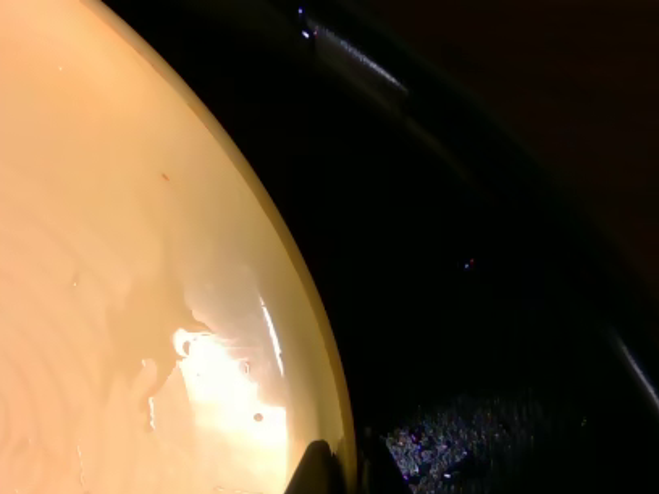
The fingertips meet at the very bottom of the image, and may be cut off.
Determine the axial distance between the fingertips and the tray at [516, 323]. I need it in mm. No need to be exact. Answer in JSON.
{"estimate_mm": 11}

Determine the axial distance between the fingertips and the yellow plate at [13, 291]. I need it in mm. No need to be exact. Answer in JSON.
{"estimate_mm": 21}

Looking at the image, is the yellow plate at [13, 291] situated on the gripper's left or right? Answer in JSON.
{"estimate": "left"}

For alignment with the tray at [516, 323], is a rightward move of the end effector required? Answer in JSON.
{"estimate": true}

